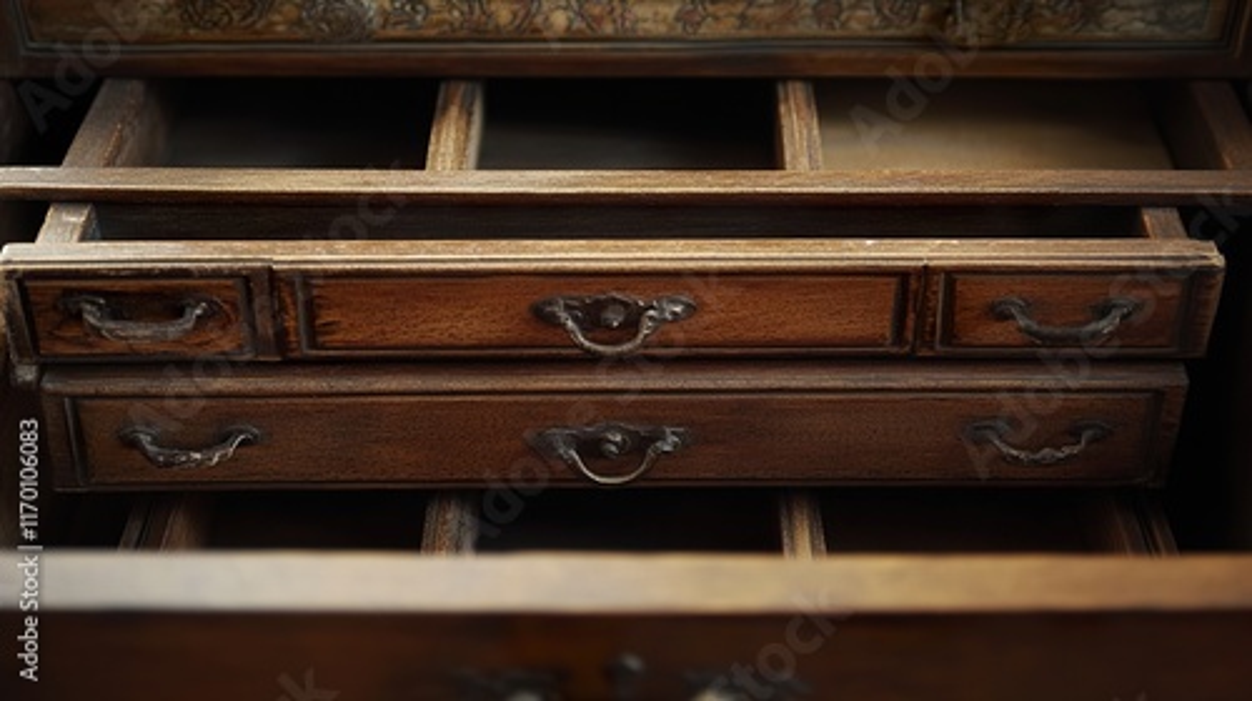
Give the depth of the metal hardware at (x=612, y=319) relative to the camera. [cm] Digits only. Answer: 167.9
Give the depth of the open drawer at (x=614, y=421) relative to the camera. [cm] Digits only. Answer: 173.9
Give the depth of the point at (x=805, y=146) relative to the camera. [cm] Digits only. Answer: 177.4
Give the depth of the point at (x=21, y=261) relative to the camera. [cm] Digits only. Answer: 165.4
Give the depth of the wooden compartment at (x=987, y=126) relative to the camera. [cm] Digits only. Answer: 188.2
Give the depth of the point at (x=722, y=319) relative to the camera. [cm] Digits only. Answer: 169.1
